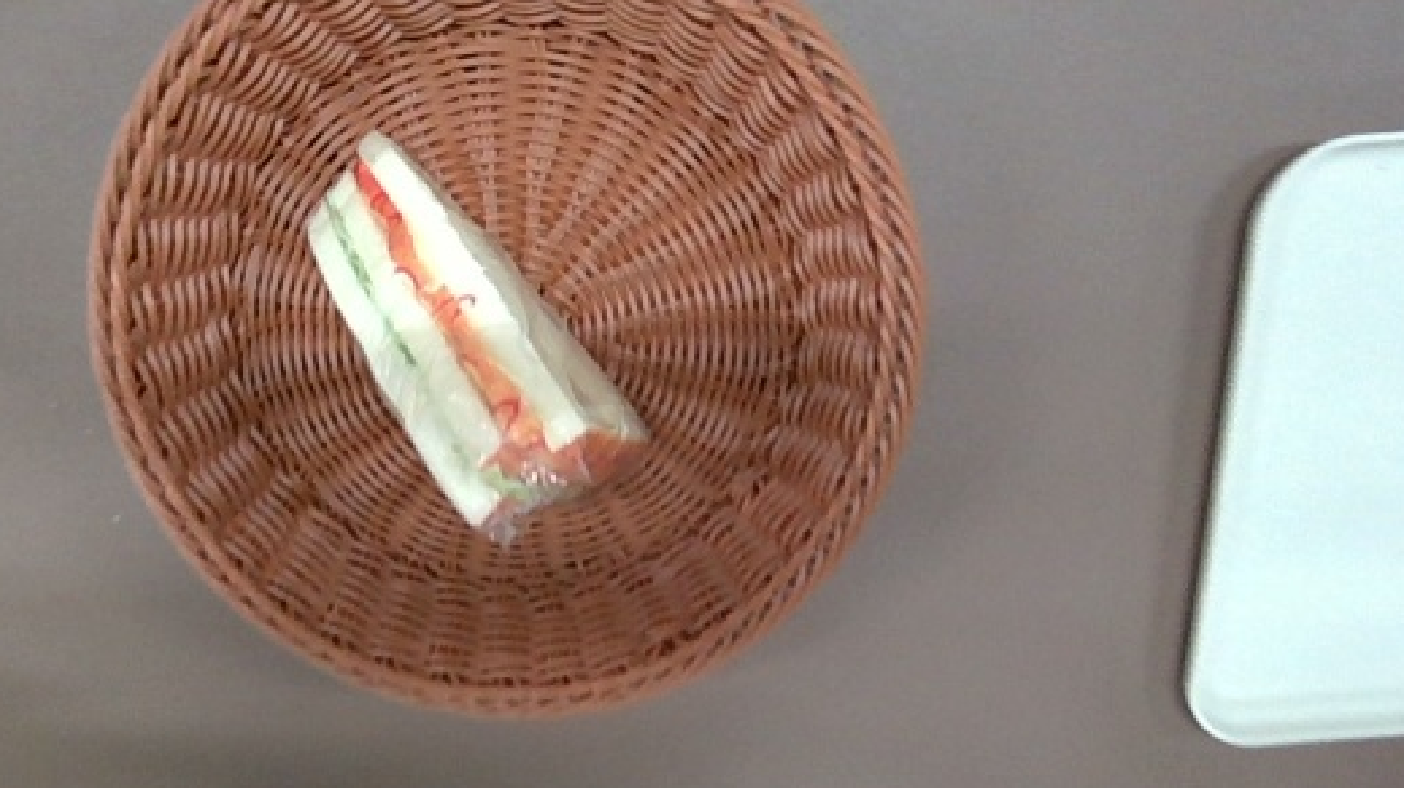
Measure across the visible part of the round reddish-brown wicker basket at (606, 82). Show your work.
Real size ≈ 28.7 cm
Edges: (131, 108), (884, 484)
Size in the image = √((884 - 131)² + (484 - 108)²) = 842 px
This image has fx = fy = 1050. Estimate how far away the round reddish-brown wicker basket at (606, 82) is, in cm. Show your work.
Depth = focal length · real size / size in the image = 1050 · 28.7 / 842 = 35.8 cm
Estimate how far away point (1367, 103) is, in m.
0.397
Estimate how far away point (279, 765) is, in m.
0.488
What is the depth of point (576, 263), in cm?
39.5
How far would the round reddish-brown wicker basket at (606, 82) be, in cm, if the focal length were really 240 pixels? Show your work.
Depth = focal length · real size / size in the image = 240 · 28.7 / 842 = 8.2 cm
